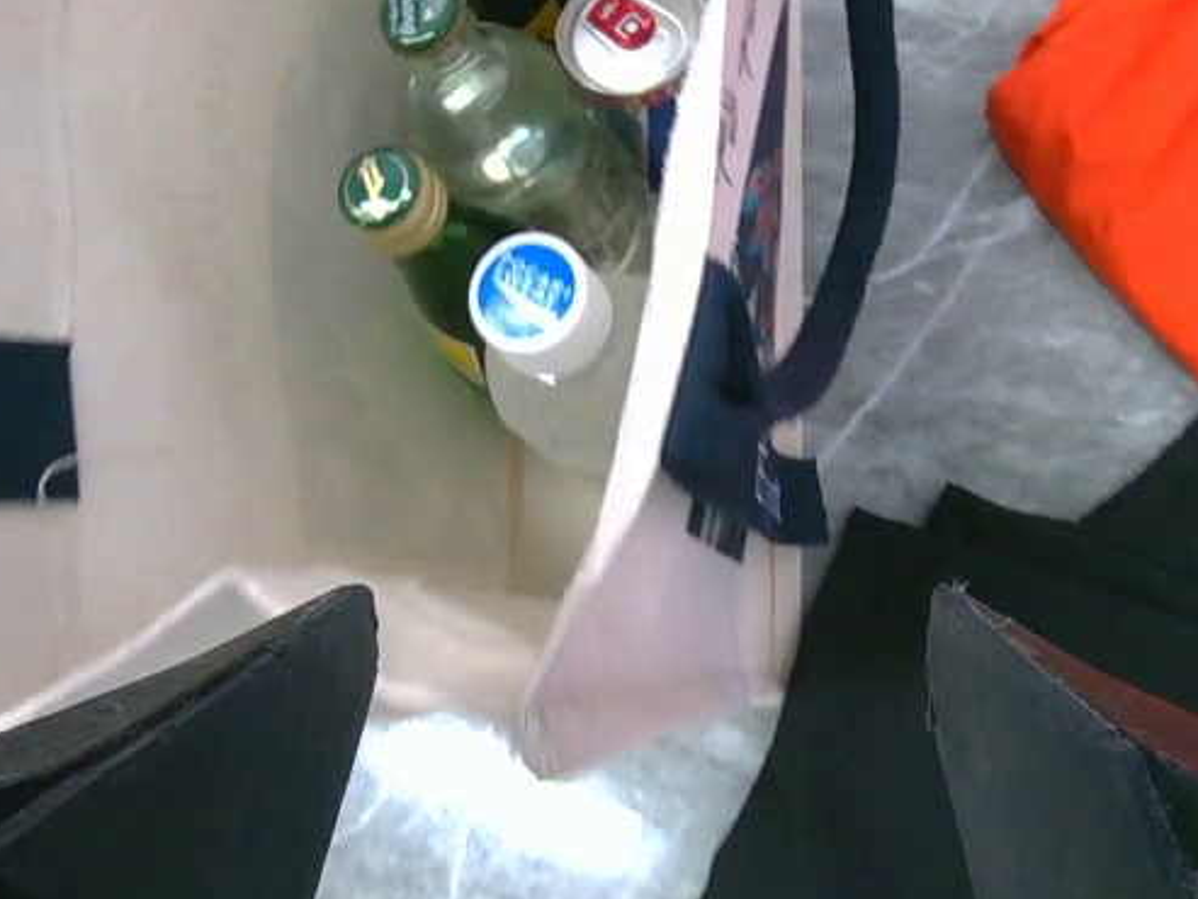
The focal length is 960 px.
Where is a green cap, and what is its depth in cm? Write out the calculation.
Location: (421, 10)
Endpoints: (382, 12), (460, 12)
Size in the image = 460 - 382 = 78 px
Real size: about 2.5 cm
Distance = focal length * real size / size in the image = 960 * 2.5 / 78 = 30.8 cm
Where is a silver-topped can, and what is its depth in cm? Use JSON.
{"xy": [630, 23], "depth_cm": 31.7}
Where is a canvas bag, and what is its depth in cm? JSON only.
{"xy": [188, 419], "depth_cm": 25.4}
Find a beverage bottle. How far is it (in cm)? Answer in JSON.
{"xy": [399, 205], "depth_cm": 26.1}
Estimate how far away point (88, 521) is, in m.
0.220
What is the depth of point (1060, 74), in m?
0.392
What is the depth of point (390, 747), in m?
0.432
